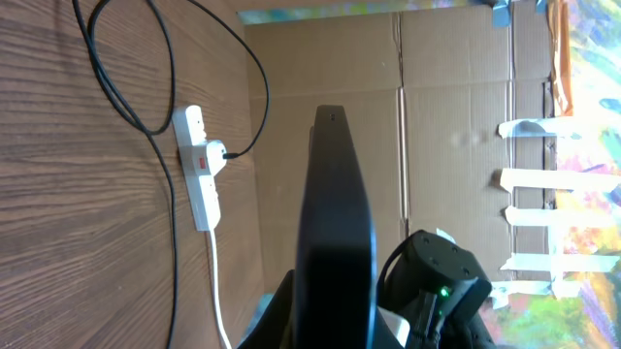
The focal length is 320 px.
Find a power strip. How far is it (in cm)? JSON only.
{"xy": [204, 161], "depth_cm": 46.9}
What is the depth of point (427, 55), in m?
0.878
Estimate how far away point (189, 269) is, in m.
0.492
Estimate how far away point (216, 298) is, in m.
0.574
